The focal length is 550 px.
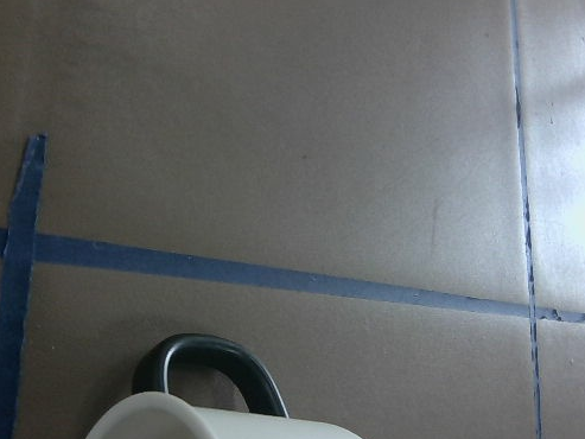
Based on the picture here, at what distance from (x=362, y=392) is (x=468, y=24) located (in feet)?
0.986

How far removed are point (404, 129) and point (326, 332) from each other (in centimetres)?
14.7

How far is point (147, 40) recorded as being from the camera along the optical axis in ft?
0.749

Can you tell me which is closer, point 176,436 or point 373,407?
point 176,436

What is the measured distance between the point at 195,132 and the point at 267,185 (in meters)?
0.044

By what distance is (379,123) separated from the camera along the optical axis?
0.335 m

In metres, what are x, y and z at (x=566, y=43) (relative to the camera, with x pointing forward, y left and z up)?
(0.596, -0.288, 0.185)

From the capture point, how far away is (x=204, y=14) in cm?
25.2

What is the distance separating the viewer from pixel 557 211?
1.684 feet

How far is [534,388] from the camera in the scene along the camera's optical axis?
0.431 metres

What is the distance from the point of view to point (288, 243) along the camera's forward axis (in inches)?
10.50

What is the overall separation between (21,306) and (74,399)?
3.6 centimetres

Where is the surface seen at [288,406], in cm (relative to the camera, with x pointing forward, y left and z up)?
(25.1, 0.2, -8.6)

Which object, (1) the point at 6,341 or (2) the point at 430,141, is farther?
(2) the point at 430,141

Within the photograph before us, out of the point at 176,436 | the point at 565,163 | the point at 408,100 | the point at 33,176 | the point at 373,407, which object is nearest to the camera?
the point at 176,436

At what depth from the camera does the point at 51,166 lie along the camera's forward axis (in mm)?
192

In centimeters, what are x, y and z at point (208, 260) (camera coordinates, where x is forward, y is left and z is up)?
(23.2, 3.6, -1.7)

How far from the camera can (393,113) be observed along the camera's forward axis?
1.137ft

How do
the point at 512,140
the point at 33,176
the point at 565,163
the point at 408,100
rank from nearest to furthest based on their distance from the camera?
the point at 33,176
the point at 408,100
the point at 512,140
the point at 565,163

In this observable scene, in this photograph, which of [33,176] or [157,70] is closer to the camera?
[33,176]

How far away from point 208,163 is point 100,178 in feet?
0.167

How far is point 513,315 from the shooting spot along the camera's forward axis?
42.2 cm

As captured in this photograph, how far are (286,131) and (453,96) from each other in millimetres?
180
